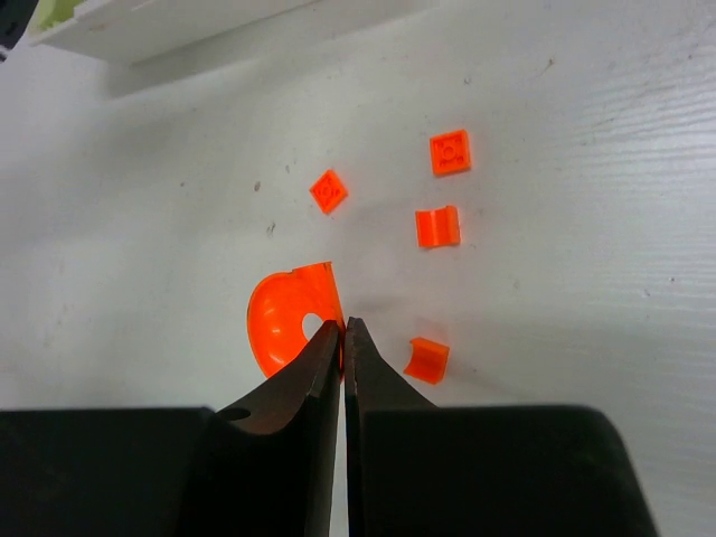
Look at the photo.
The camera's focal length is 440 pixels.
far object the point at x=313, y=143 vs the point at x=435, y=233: The point at x=313, y=143.
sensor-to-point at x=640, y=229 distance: 15 centimetres.
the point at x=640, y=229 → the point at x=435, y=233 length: 8 centimetres.
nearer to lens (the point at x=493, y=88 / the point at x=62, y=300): The point at x=493, y=88.
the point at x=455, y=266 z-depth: 19 centimetres.
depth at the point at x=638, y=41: 15 centimetres.
